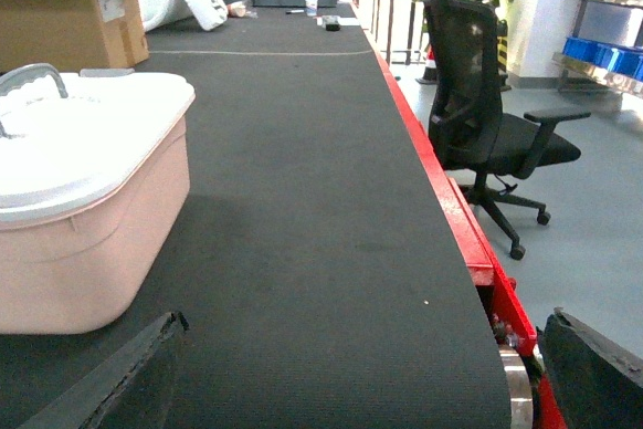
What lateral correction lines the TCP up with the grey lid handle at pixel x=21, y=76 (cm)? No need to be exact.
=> left 28 centimeters
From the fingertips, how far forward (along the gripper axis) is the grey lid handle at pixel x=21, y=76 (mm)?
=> 335 millimeters
